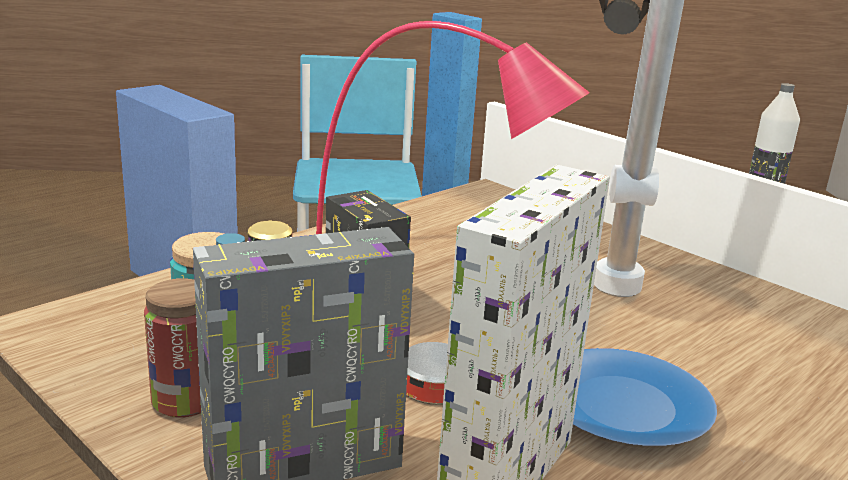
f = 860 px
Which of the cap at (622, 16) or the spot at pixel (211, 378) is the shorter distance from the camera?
the spot at pixel (211, 378)
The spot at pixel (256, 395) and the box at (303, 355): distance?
2.1 inches
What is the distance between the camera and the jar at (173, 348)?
33.7 inches
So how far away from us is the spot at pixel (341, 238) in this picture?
30.4 inches
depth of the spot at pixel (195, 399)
34.9 inches
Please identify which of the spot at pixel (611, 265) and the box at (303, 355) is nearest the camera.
the box at (303, 355)
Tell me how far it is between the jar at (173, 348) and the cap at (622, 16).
35.4 inches
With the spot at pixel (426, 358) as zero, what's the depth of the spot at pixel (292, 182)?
133.6 inches
